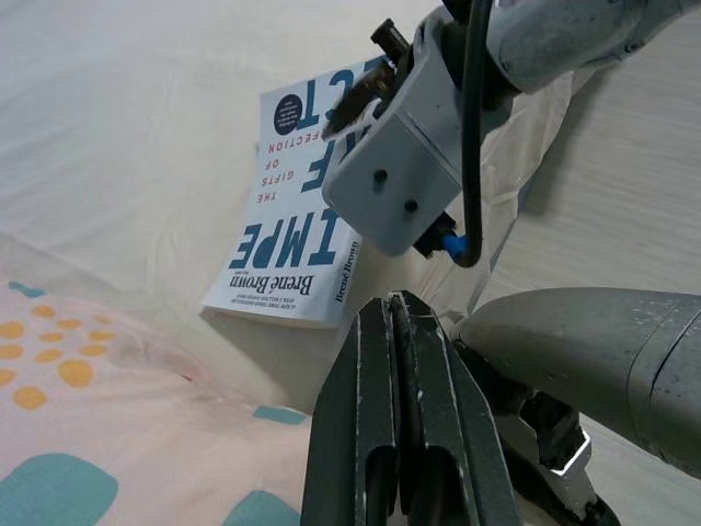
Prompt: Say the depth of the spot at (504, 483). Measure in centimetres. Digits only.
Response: 6

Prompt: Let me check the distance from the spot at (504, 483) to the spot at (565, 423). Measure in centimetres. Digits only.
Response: 39

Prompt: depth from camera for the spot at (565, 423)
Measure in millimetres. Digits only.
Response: 402

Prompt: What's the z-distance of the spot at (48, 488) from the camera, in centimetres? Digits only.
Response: 19

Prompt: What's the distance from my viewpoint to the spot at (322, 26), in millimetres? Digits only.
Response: 529

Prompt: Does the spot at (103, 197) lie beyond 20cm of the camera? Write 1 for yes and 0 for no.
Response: 1

